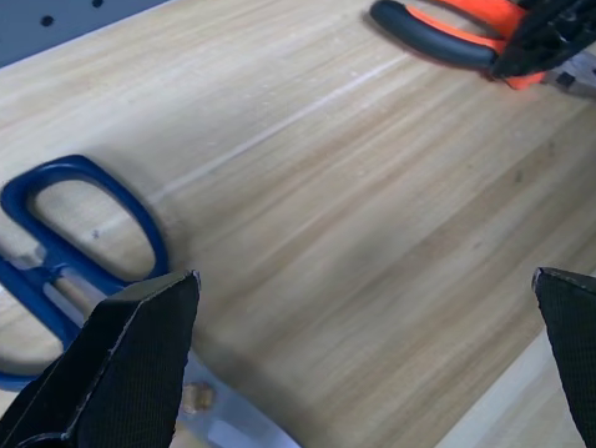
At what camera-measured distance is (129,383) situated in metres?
0.071

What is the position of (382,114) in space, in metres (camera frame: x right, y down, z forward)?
(0.040, -0.051, 0.230)

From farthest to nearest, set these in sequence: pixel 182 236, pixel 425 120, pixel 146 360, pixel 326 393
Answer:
pixel 425 120 > pixel 182 236 > pixel 326 393 > pixel 146 360

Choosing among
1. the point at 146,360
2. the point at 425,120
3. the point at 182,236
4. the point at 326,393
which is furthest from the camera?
the point at 425,120

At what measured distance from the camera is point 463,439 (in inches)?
6.27

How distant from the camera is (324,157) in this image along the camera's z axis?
0.214 m

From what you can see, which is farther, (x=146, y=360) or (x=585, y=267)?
(x=585, y=267)

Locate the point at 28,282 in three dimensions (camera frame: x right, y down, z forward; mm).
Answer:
(-91, 20, 167)

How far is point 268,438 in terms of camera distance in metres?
0.149

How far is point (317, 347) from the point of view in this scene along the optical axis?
17.2 cm

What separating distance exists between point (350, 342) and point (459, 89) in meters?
0.144

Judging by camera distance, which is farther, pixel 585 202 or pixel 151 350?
pixel 585 202

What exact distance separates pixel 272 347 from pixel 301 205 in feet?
0.197

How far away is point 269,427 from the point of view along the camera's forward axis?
151 mm

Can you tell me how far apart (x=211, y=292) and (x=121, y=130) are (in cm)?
8.5

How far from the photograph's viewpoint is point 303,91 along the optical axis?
232 mm

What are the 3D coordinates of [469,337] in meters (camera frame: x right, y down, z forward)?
(0.064, 0.043, 0.178)

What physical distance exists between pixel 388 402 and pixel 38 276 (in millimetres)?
127

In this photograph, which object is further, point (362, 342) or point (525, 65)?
point (525, 65)

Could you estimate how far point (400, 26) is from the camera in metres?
0.247

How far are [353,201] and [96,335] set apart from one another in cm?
14.3

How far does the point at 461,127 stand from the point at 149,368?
195mm

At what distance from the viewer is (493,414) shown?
16.4cm
